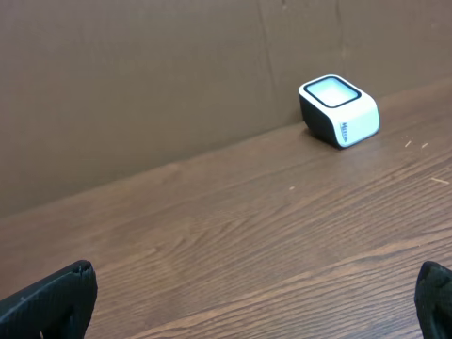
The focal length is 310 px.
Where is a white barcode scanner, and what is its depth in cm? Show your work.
Location: (339, 109)
Endpoints: (307, 125), (367, 95)
Apparent span = sqrt((367 - 307)**2 + (125 - 95)**2) = 67 px
Physical span ~ 11.0 cm
Distance = focal length * physical span / apparent span = 310 * 11.0 / 67 = 50.9 cm
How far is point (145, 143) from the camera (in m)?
0.62
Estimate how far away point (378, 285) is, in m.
0.28
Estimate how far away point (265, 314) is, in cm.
28.0
